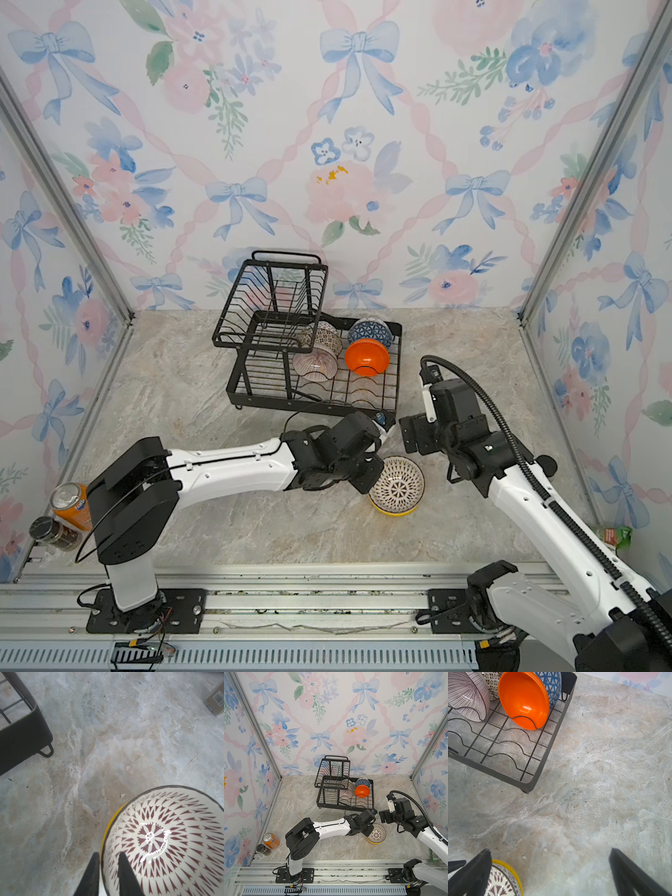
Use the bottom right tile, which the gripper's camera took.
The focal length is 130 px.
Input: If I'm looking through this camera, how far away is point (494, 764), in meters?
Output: Around 0.276 m.
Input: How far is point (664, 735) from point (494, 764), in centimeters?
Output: Around 46.8 cm.
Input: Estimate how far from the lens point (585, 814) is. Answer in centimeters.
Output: Around 28.1 cm.
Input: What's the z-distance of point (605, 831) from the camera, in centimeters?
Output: Around 27.8 cm.
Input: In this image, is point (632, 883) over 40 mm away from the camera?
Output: Yes.
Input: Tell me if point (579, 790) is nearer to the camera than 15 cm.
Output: No.
